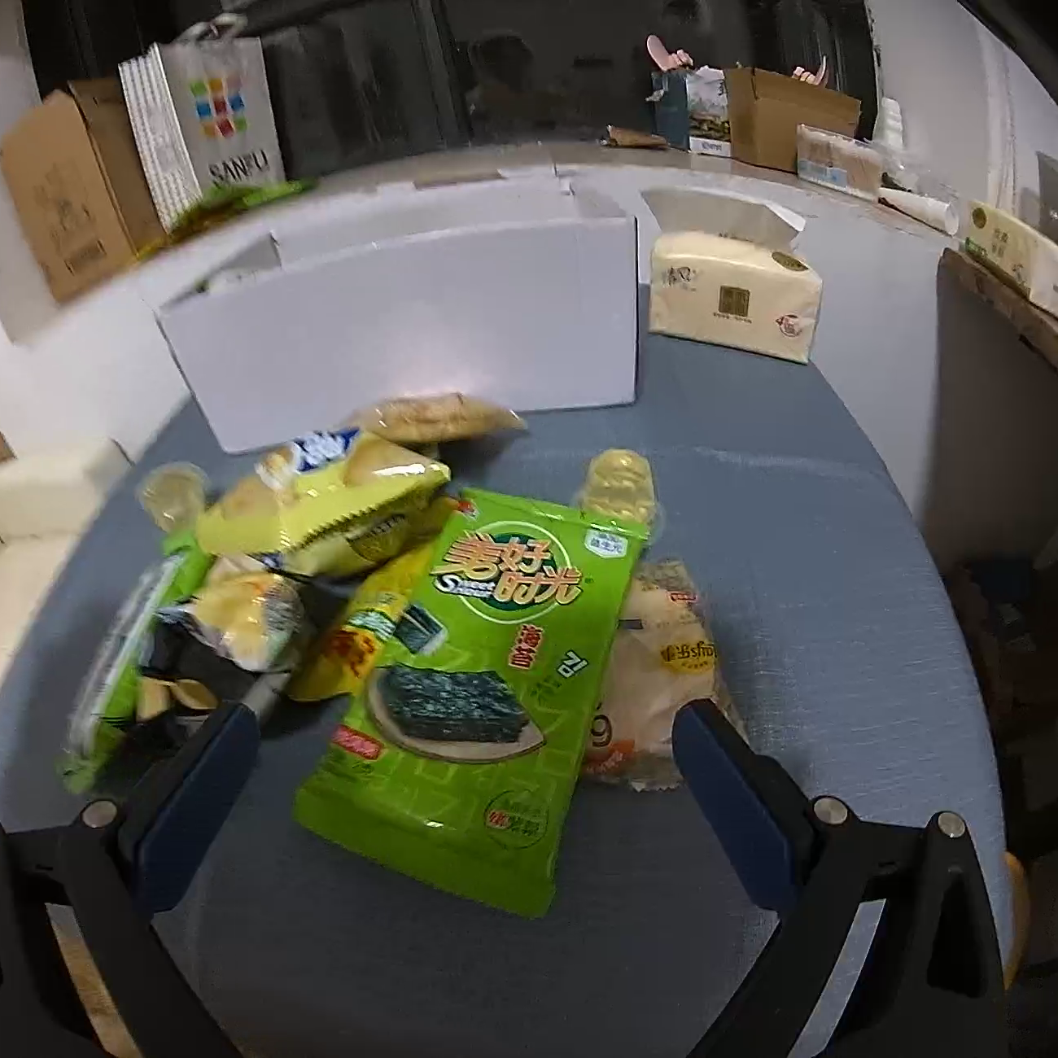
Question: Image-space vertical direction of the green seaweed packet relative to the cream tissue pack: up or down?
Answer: down

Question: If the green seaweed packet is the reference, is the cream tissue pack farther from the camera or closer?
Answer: farther

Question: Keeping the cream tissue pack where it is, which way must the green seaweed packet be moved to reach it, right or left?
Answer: right

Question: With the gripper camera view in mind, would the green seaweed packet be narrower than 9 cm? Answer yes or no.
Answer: Yes.

